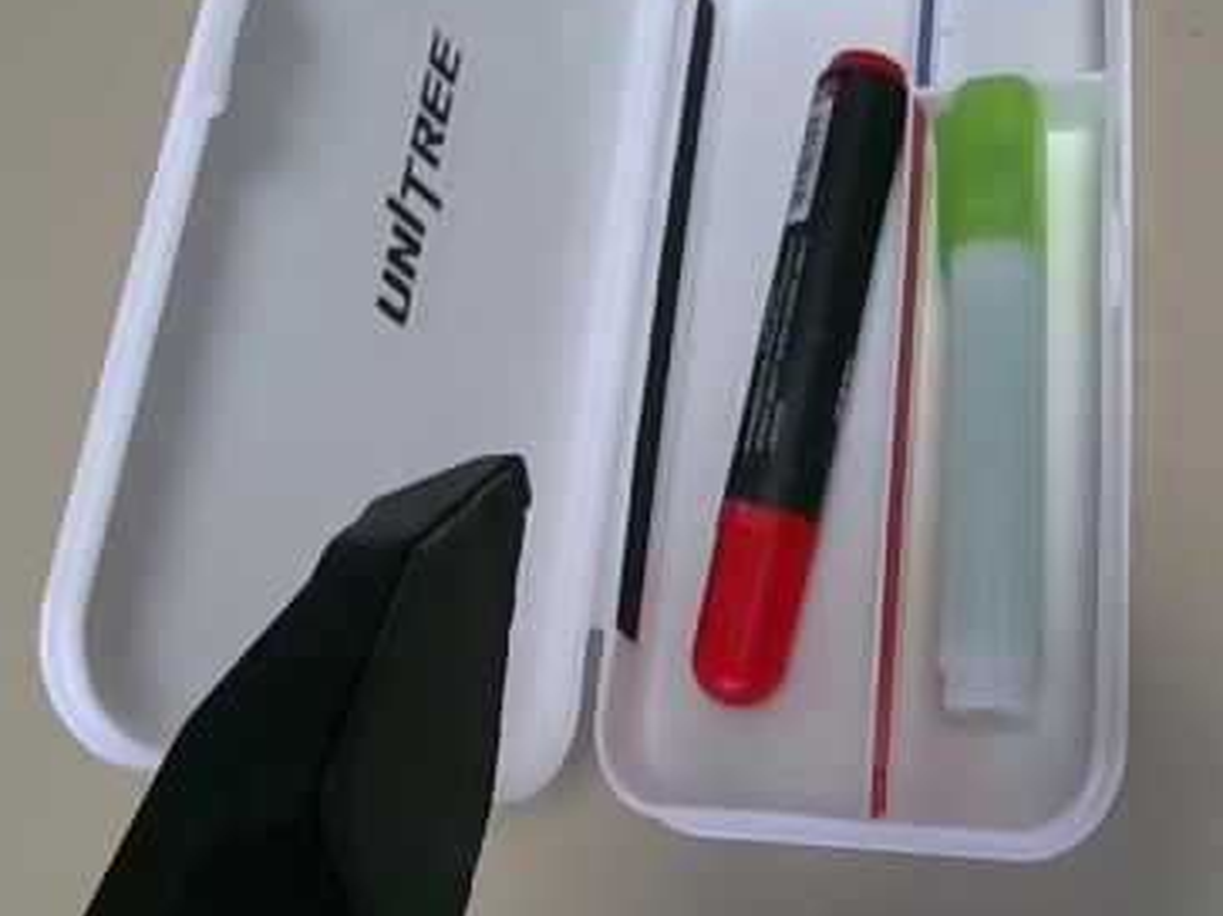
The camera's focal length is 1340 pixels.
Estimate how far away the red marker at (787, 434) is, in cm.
25.3
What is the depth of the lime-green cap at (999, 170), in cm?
24.5
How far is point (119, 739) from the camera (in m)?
0.168
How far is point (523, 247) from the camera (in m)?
0.240
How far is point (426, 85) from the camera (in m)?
0.226
